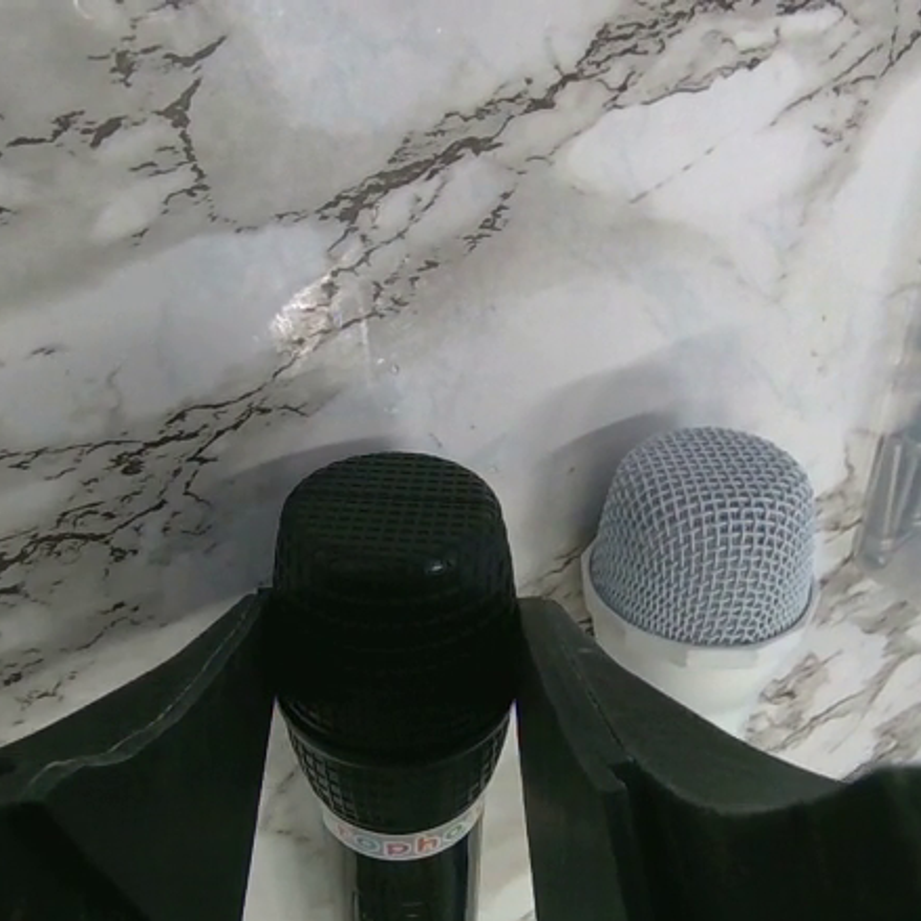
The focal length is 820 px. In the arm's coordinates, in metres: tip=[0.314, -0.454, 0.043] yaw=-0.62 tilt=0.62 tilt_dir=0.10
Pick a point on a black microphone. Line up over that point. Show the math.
Black microphone: at (395, 638)
Where the gripper would land: (404, 617)
Gap right in the image: about -0.010 m
Gap up in the image: about 0.011 m, after correcting for the viewing angle (in raw pixels, the point is below the landing spot)
Image right, in the arm's axes = (cos(yaw), sin(yaw)) = (cos(-0.62), sin(-0.62)) = (0.814, -0.581)
Image up, in the arm's axes = (-sin(yaw), cos(yaw)) = (0.581, 0.814)
Move = gap right * image right + gap up * image up = -0.010 * (0.814, -0.581) + 0.011 * (0.581, 0.814) = (-0.002, 0.015) m
New position = tip + move = (0.314, -0.454) + (-0.002, 0.015) = (0.312, -0.439) m
Length of the move = sqrt((-0.002)^2 + 0.015^2) = 0.015 m
Lined up before moving (within 0.02 m)? 0.015 < 0.02, so yes
